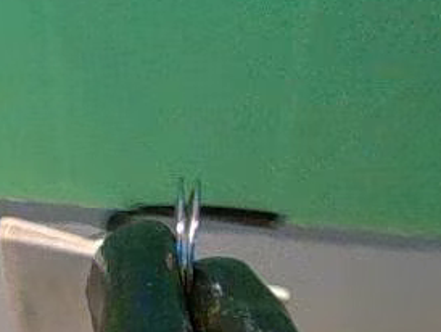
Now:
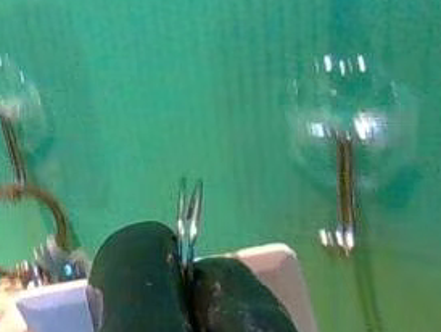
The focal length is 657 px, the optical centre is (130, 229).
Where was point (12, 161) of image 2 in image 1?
out of view
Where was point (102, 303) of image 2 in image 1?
on the gripper
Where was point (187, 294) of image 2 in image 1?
on the gripper
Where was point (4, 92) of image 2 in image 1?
out of view
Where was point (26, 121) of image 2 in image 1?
out of view
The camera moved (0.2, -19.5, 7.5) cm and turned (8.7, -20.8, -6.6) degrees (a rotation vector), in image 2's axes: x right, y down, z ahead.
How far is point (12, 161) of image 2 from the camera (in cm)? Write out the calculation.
Match in image 1: out of view, so can't triangulate
Depth by eye ≈ 18.4 cm
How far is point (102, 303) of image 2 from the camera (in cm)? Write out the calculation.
Match in image 1: it moves with the camera, so can't triangulate
Depth by eye ≈ 8.4 cm
